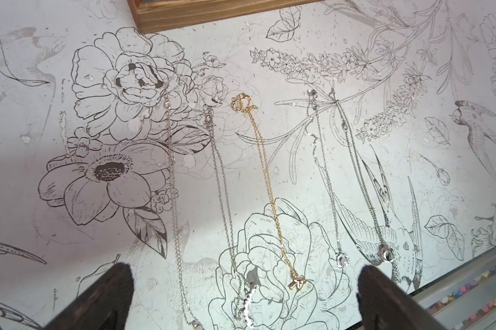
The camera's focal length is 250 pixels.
Input: Give the up/down error between the gripper's forward axis and the jewelry display stand near (x=249, y=5), measured in the wrist camera view. Answer in cm.
Output: up 8.3 centimetres
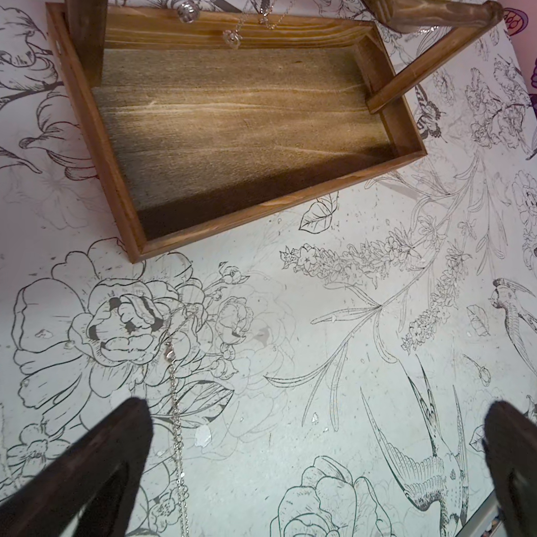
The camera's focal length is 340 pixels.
Input: Give the up/down error between the gripper's forward axis and the jewelry display stand near (x=237, y=138), measured in the wrist camera view. Answer in cm.
Output: up 1.9 centimetres
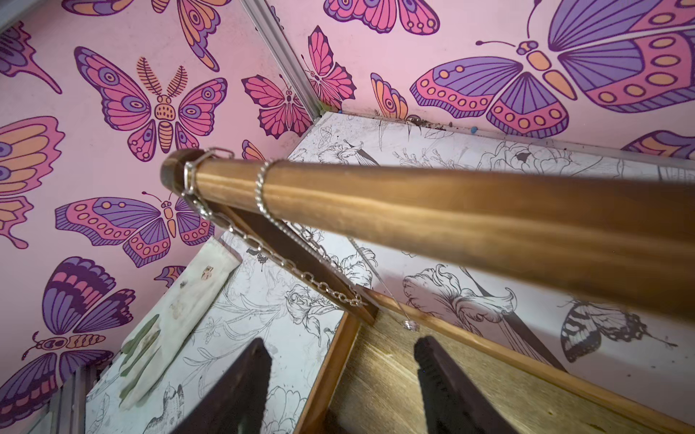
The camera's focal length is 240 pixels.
Input: Give the up/down error between the gripper's forward axis and the round top bar near (x=413, y=210), measured in the wrist camera view. Answer in cm.
Output: up 6.8 centimetres
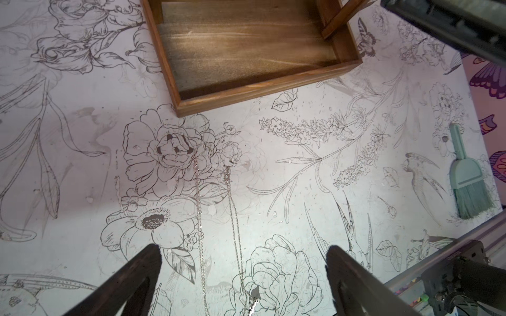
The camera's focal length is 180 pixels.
Input: Give the up/down error between the gripper's forward axis and the stand near (x=247, y=92), measured in the wrist camera view. Answer in cm.
Output: up 5.3 centimetres
